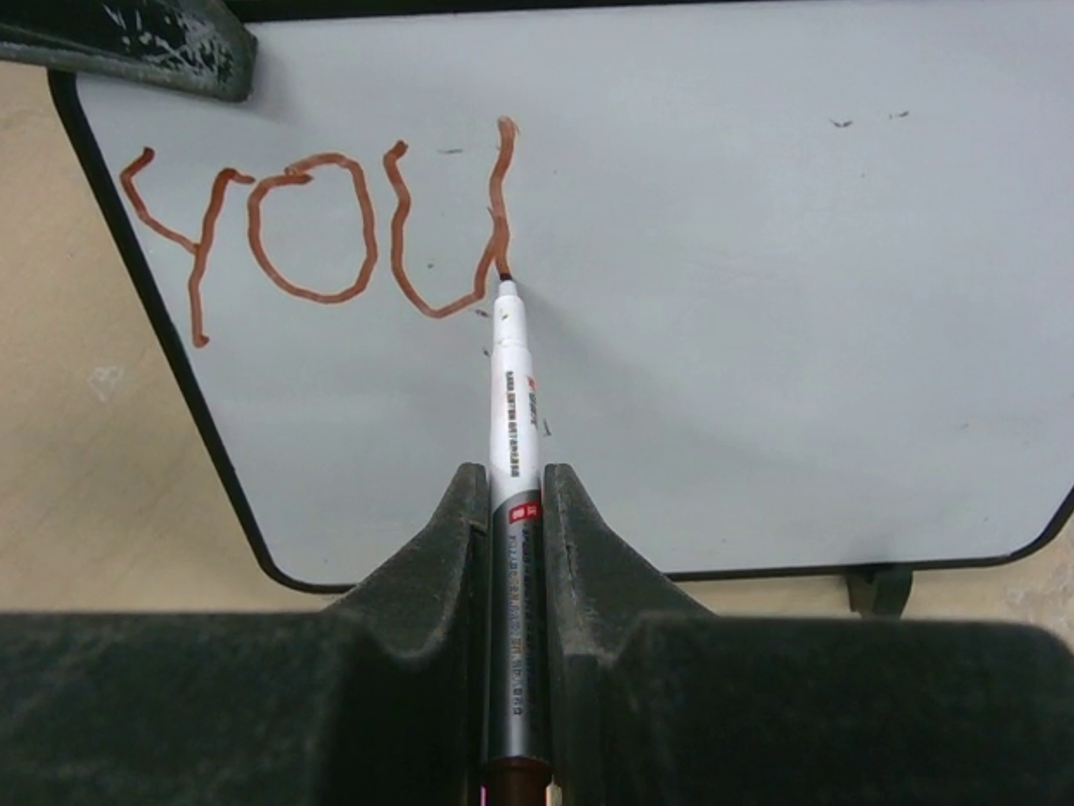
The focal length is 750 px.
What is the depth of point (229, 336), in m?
0.21
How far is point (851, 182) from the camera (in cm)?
18.3
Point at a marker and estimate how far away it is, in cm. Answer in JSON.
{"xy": [511, 521], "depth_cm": 11.2}
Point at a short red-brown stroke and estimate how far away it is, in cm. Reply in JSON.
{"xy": [296, 173], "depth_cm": 17.9}
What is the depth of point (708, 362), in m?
0.22
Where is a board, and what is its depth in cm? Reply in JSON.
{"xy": [867, 210], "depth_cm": 18.8}
